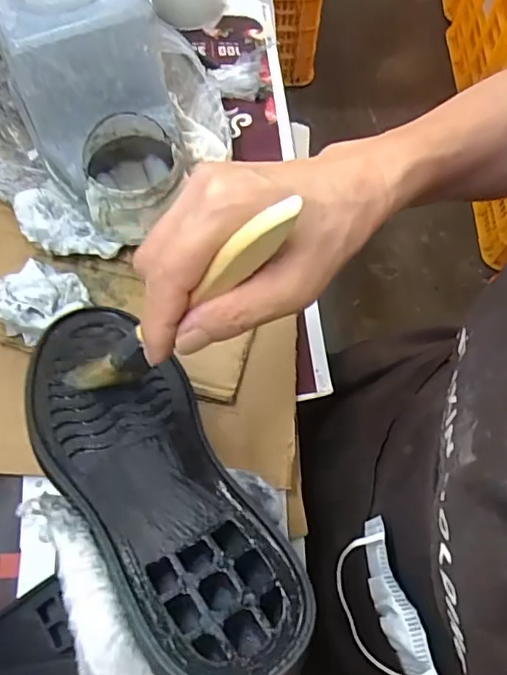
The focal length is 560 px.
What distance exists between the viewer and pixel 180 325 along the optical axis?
0.24 metres

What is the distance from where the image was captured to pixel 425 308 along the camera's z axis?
1.36 meters

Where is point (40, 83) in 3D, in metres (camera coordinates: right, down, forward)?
(-0.138, -0.165, 0.366)

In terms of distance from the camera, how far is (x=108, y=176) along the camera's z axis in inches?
16.60

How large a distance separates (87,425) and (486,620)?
0.18m

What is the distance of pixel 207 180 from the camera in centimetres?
22.4

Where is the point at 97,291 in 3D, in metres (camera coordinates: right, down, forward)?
(-0.115, -0.033, 0.413)

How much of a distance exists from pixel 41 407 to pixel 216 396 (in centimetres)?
13.7

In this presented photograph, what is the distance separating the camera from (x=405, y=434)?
358 millimetres

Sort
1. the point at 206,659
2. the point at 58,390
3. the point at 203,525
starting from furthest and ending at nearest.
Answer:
the point at 58,390 > the point at 203,525 > the point at 206,659

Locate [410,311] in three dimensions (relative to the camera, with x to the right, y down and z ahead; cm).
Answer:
(38.6, -6.4, 136.3)

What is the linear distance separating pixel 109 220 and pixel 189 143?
11.2 cm

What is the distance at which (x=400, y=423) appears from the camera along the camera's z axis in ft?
1.21

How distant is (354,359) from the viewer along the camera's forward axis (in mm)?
504

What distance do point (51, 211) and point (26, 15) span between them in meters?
0.13

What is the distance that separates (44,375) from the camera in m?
0.28

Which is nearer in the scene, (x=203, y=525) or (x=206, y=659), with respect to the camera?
(x=206, y=659)

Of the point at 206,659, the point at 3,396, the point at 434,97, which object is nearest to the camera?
the point at 206,659

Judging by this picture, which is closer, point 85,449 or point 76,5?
point 85,449

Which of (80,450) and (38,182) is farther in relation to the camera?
(38,182)

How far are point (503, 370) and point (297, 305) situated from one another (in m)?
0.09

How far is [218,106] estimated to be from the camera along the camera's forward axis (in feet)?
1.56
